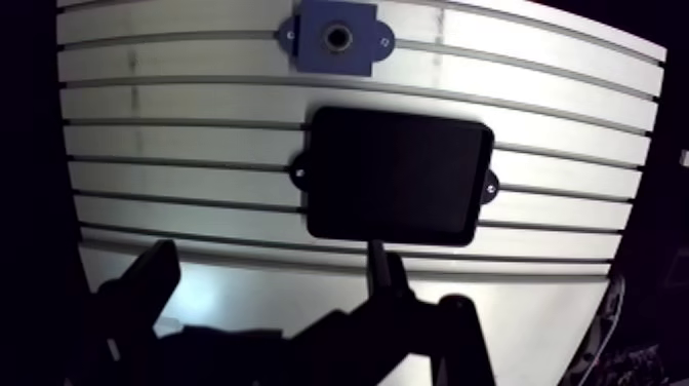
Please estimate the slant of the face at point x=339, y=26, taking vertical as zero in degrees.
85

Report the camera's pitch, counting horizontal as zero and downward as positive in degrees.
68

